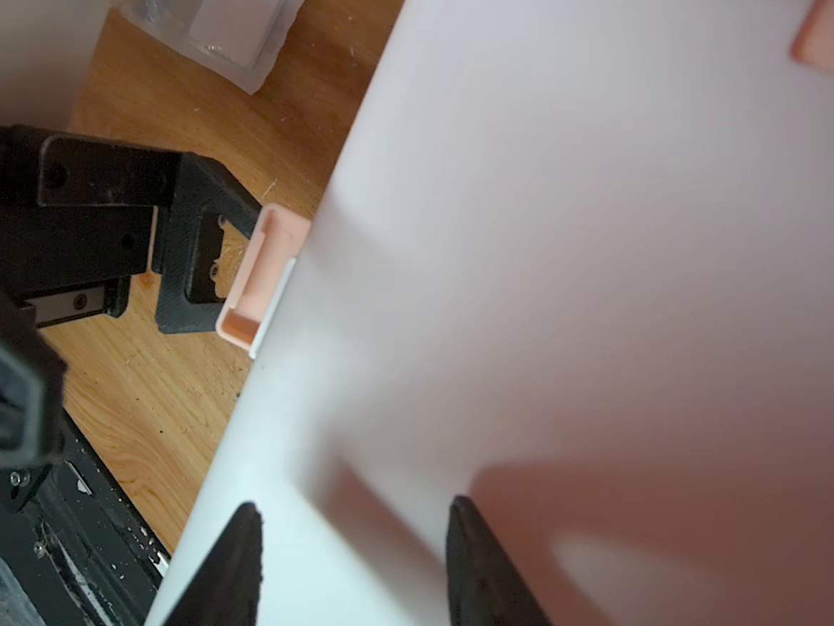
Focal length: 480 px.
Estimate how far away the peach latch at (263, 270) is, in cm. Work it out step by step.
Actual size: about 4.2 cm
Edge pixels: (233, 343), (289, 210)
Size in the image = sqrt((289 - 233)^2 + (343 - 210)^2) = 144 px
Depth = focal length * actual size / size in the image = 480 * 4.2 / 144 = 14.0 cm
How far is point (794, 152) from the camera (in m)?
0.079
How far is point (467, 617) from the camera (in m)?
0.079
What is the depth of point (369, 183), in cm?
10.8
